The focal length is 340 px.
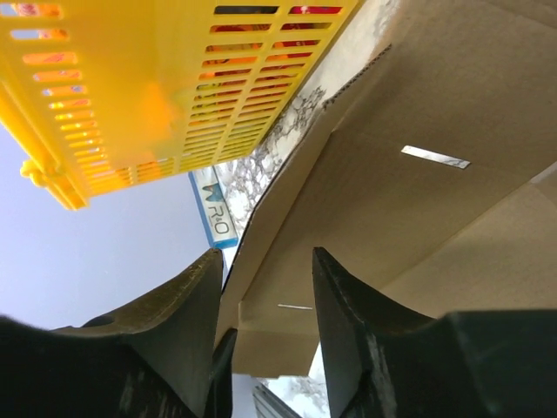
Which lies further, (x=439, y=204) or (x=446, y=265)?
(x=446, y=265)

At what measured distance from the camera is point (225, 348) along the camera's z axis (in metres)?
0.254

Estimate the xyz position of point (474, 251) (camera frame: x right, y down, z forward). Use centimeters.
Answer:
(10.8, 2.2, 18.8)

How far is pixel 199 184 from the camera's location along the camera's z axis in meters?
0.692

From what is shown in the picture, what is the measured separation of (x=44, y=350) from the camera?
0.142ft

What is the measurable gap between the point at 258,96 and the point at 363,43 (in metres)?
0.107

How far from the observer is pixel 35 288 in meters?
0.680

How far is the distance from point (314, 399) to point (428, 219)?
1.215 ft

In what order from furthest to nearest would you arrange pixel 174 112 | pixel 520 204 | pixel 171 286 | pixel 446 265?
pixel 174 112 > pixel 446 265 > pixel 520 204 > pixel 171 286

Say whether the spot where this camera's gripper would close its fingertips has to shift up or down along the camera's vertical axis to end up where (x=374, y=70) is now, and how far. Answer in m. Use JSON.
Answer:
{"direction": "up", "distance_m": 0.066}

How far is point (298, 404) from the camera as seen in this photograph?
51.8 centimetres

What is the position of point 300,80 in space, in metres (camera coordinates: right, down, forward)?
(0.018, -0.119, 0.311)

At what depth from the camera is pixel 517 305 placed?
0.574 ft

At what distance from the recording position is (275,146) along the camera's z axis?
42.1 cm

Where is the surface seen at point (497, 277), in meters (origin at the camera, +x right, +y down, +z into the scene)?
(0.116, 0.036, 0.180)

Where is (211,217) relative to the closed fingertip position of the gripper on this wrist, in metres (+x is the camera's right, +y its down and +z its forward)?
(-0.127, -0.007, 0.510)

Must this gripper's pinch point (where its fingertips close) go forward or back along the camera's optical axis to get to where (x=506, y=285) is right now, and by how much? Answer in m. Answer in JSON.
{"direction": "forward", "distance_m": 0.028}

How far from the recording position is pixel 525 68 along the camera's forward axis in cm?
11.4

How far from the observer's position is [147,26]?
0.184 metres

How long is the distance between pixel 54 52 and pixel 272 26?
0.419 ft

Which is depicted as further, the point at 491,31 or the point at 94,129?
the point at 94,129

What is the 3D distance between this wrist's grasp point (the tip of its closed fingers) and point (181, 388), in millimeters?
69

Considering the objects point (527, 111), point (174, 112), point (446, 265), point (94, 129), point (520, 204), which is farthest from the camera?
point (174, 112)

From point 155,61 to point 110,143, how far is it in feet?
0.372

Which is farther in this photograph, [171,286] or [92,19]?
[92,19]

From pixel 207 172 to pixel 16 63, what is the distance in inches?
21.46
